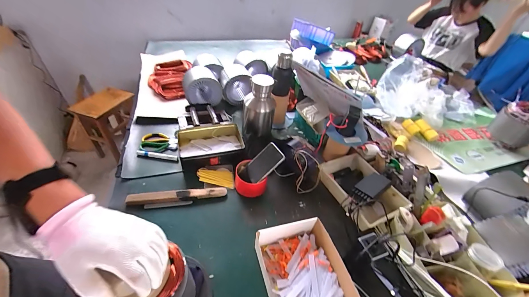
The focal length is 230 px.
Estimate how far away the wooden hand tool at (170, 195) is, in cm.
68.8
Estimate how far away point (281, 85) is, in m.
0.884
